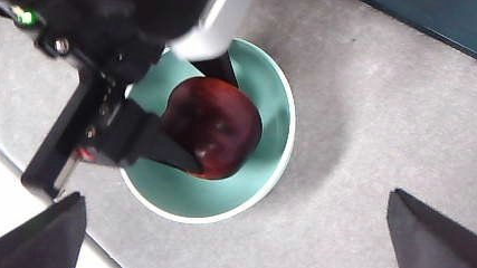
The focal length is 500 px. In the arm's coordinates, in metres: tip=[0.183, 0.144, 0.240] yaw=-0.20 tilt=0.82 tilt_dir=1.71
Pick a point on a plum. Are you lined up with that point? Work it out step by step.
Plum: at (211, 118)
Where the gripper would land, going straight down: (353, 260)
Offset right in the picture: about -0.061 m
Offset up in the picture: about 0.070 m
Picture right, in the arm's axes = (cos(yaw), sin(yaw)) = (cos(-0.20), sin(-0.20)) = (0.980, -0.199)
Picture up, in the arm's axes = (-sin(yaw), cos(yaw)) = (0.199, 0.980)
Move = offset right * picture right + offset up * picture up = -0.061 * (0.980, -0.199) + 0.070 * (0.199, 0.980) = (-0.046, 0.081) m
Target = tip + move = (0.183, 0.144) + (-0.046, 0.081) = (0.137, 0.225) m
Length of the move = sqrt((-0.046)^2 + 0.081^2) = 0.093 m
Lined up (within 0.02 m)? 0.093 >= 0.02, so no
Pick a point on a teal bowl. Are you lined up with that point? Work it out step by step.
Teal bowl: at (179, 197)
Where the gripper would land, going straight down: (353, 260)
Offset right in the picture: about -0.098 m
Offset up in the picture: about 0.035 m
Picture right, in the arm's axes = (cos(yaw), sin(yaw)) = (cos(-0.20), sin(-0.20)) = (0.980, -0.199)
Picture up, in the arm's axes = (-sin(yaw), cos(yaw)) = (0.199, 0.980)
Move = offset right * picture right + offset up * picture up = -0.098 * (0.980, -0.199) + 0.035 * (0.199, 0.980) = (-0.089, 0.054) m
Target = tip + move = (0.183, 0.144) + (-0.089, 0.054) = (0.094, 0.198) m
Length of the move = sqrt((-0.089)^2 + 0.054^2) = 0.104 m
Lined up (within 0.02 m)? 0.104 >= 0.02, so no
